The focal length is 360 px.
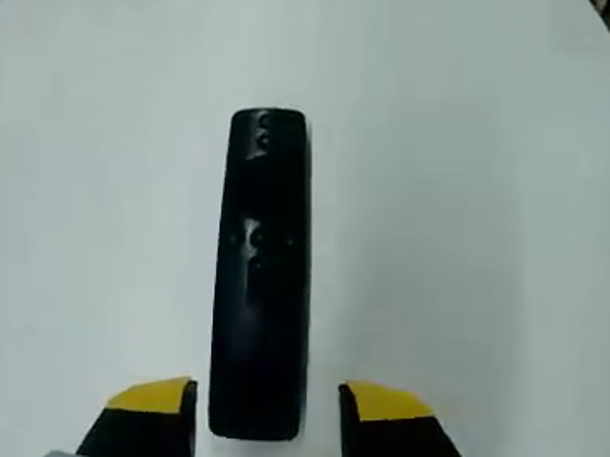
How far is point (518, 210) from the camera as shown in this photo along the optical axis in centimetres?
18.0

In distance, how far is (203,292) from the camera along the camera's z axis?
0.509ft

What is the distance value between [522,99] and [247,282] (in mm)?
220

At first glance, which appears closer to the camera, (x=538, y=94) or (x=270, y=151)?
(x=270, y=151)

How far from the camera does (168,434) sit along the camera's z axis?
72 mm

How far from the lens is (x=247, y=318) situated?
5.48 inches

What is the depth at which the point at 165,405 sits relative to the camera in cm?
8.2

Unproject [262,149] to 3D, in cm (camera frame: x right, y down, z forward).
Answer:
(-2.0, -3.6, 16.0)

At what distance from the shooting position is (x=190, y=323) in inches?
5.92

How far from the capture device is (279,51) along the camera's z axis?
199 mm

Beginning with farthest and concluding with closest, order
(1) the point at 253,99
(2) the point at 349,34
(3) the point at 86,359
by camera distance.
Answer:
(2) the point at 349,34, (1) the point at 253,99, (3) the point at 86,359

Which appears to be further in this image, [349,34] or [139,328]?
[349,34]

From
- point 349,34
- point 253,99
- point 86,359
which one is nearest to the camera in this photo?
point 86,359

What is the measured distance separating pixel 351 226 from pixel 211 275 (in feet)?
0.227

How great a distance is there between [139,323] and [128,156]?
0.089 m

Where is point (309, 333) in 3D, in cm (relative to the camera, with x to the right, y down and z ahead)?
(0.2, 4.6, 15.0)

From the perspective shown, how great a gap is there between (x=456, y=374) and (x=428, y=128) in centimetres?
13.4

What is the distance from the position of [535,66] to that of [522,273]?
174mm

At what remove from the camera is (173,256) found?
158mm

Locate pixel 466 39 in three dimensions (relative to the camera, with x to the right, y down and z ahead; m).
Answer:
(0.125, -0.138, 0.218)

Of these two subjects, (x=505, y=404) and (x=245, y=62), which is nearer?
(x=505, y=404)

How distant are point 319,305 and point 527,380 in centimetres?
12.6

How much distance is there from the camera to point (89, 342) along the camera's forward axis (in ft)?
0.469
